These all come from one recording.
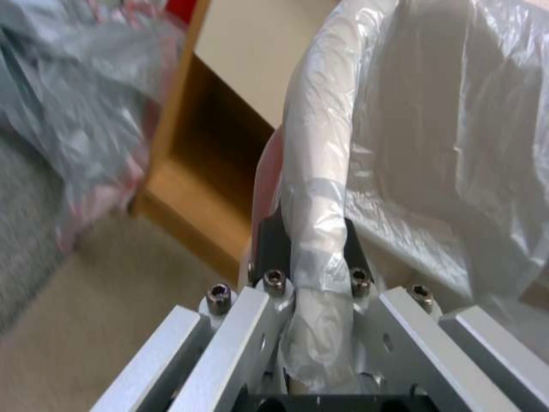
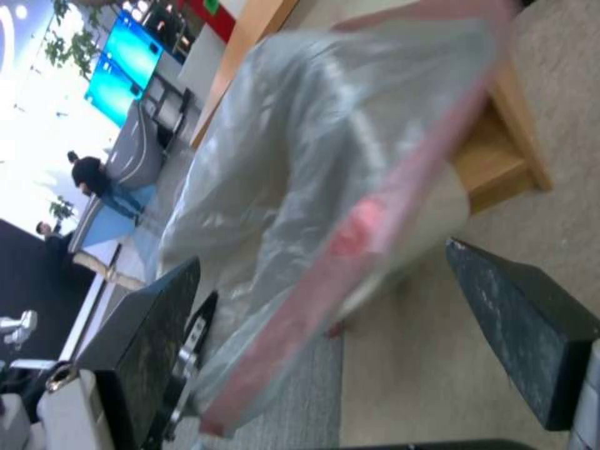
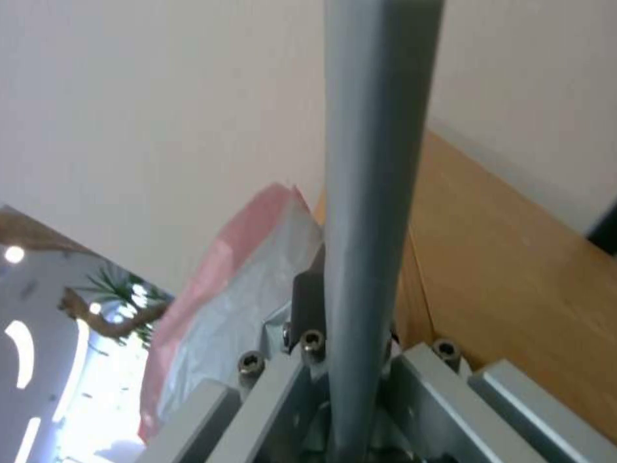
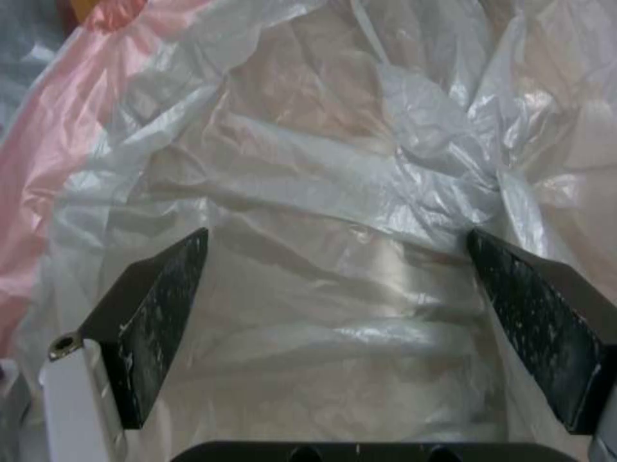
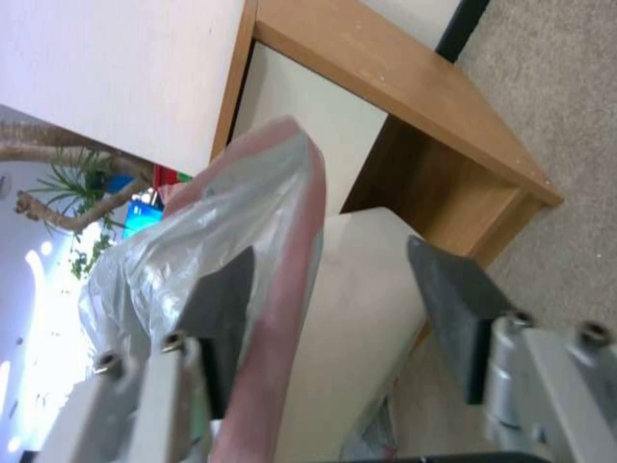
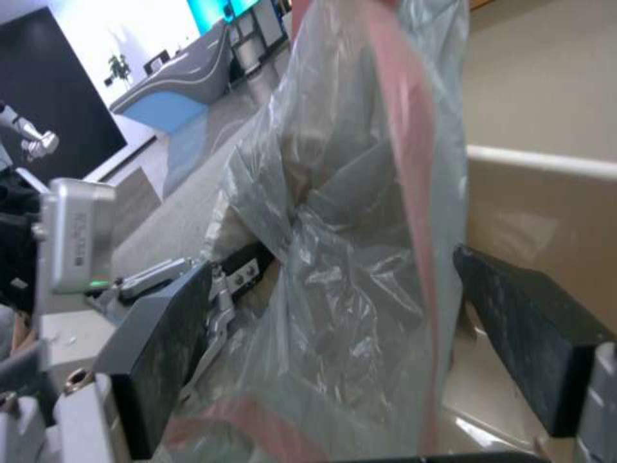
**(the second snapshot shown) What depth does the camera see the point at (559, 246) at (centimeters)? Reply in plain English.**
It's roughly 45.0 centimetres from the lens.

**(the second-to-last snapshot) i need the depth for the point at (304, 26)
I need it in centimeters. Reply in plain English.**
34.5 centimetres from the camera.

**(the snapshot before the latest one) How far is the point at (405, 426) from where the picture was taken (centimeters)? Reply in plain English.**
Depth: 58.1 centimetres.

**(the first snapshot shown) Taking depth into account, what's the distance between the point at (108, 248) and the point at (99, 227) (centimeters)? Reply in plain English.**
Just about 3.2 centimetres.

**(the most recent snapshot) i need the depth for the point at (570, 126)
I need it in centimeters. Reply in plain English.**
Approximately 30.8 centimetres.

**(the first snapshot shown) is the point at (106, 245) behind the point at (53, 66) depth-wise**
yes

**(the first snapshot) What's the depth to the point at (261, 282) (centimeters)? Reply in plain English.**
9.8 centimetres, roughly.

